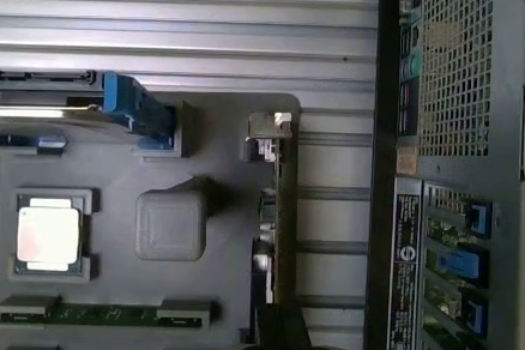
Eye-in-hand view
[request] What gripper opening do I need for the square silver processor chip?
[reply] around 1.7 in
